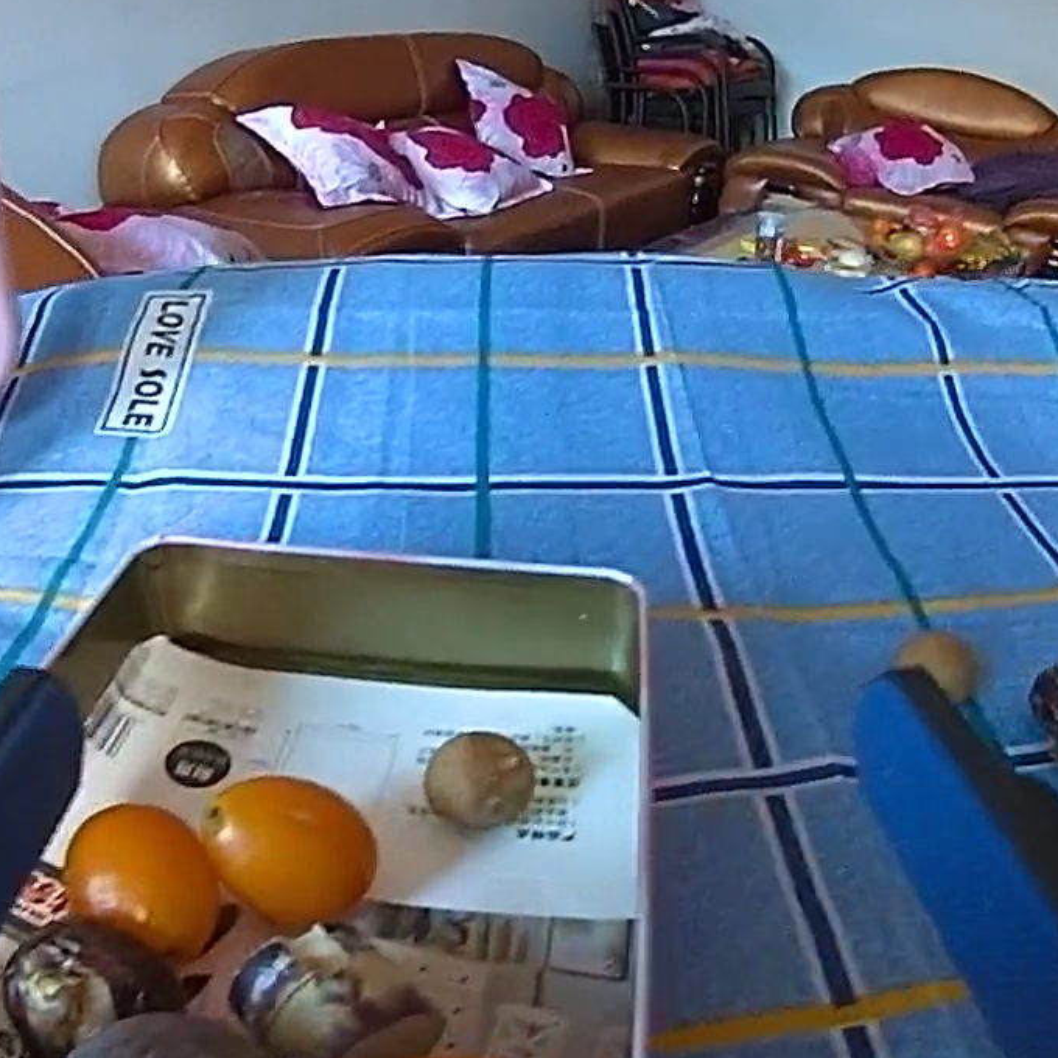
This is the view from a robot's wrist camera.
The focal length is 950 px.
1. Would a ruler show the longan as wider than 1 cm?
yes
2. Where along the depth axis is the longan, counting from the camera? Tell me briefly.
Looks like 22.6 cm.
3. Calculate the distance from the tin at (397, 588) to the longan at (475, 777). Tell me briefly.
Just about 6.3 cm.
